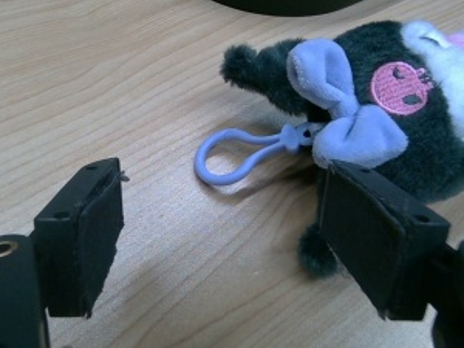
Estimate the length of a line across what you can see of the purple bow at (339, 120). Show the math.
Physical span: about 4.6 cm
Edges: (289, 52), (373, 166)
Span in pixels = sqrt((373 - 289)^2 + (166 - 52)^2) = 142 px
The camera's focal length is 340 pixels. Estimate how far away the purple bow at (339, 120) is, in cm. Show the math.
Distance from the camera = focal length * physical span / span in pixels = 340 * 4.6 / 142 = 11.0 cm
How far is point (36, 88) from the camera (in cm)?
17.1
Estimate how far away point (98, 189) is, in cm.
8.2
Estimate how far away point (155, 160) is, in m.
0.148
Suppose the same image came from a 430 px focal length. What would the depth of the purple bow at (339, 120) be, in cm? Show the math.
Distance from the camera = focal length * physical span / span in pixels = 430 * 4.6 / 142 = 13.9 cm
